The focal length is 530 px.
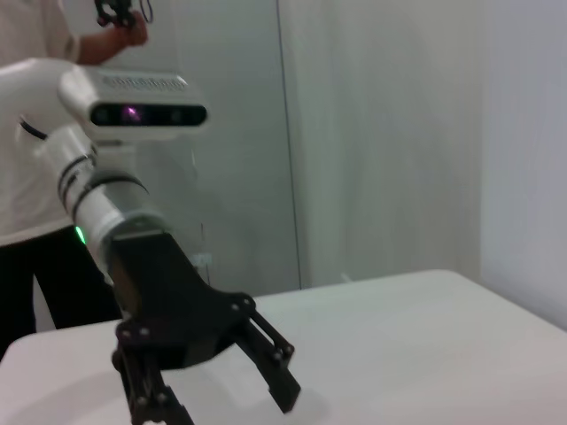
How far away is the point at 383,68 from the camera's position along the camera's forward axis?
1014 mm

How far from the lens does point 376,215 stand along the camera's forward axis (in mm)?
1146

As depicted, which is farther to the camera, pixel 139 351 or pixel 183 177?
pixel 183 177

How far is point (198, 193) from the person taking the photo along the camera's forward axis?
170.4cm

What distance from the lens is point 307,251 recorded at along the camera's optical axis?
1697 millimetres

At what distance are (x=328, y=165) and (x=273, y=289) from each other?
60.9 cm

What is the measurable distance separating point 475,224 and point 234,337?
56.8 centimetres

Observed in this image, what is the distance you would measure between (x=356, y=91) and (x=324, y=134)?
245 mm

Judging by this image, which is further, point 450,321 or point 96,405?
point 450,321

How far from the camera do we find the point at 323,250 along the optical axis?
1.54 meters

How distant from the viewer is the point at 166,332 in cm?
29.9

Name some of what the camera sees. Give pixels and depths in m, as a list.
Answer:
- white shirt [28, 190]: 1.066 m

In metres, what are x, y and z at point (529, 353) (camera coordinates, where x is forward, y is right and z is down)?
(0.567, 0.251, 0.146)

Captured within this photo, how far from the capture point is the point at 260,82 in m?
1.65

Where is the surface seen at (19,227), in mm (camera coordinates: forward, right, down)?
(1077, -537, 28)

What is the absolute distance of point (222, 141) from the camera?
1.68 meters

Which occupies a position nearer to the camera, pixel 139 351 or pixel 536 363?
pixel 139 351
